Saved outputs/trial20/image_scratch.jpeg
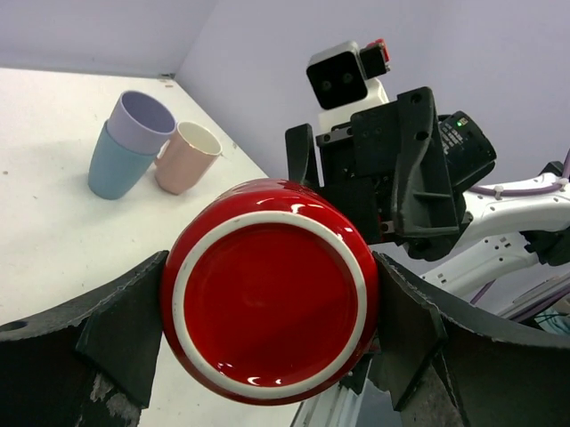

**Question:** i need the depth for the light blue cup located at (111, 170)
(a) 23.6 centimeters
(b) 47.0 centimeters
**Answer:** (b) 47.0 centimeters

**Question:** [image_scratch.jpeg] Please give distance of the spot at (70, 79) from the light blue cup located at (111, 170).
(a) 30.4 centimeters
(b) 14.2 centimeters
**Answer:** (a) 30.4 centimeters

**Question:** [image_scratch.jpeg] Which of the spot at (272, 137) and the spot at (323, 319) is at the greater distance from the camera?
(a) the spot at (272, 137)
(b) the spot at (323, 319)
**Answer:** (a) the spot at (272, 137)

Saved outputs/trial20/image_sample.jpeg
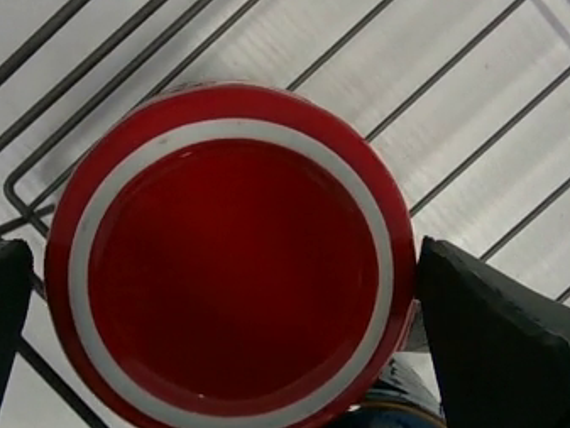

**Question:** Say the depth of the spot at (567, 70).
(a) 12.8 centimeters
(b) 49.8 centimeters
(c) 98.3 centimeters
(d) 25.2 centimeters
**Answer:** (d) 25.2 centimeters

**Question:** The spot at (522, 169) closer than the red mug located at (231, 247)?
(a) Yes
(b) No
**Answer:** (b) No

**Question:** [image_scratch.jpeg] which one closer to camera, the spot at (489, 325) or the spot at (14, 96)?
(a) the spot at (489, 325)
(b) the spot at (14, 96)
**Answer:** (a) the spot at (489, 325)

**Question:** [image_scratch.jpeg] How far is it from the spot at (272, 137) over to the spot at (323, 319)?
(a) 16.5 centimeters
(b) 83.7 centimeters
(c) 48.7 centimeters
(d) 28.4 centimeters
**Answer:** (b) 83.7 centimeters

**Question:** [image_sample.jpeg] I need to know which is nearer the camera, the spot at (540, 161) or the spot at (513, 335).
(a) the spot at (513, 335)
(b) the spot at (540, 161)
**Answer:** (a) the spot at (513, 335)

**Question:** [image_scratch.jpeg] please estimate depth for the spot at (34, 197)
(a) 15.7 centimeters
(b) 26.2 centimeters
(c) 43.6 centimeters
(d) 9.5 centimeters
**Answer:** (c) 43.6 centimeters

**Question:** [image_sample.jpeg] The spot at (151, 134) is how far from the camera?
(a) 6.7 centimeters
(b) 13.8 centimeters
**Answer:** (b) 13.8 centimeters

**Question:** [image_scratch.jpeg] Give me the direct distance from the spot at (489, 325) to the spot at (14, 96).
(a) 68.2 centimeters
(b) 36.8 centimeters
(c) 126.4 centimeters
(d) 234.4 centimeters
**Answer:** (a) 68.2 centimeters

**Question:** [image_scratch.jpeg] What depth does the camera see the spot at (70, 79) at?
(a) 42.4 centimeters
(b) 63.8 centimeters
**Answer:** (b) 63.8 centimeters

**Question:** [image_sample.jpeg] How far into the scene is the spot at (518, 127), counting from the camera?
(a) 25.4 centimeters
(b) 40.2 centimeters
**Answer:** (a) 25.4 centimeters

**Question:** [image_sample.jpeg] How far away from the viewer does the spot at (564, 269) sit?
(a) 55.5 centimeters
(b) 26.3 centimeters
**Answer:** (b) 26.3 centimeters

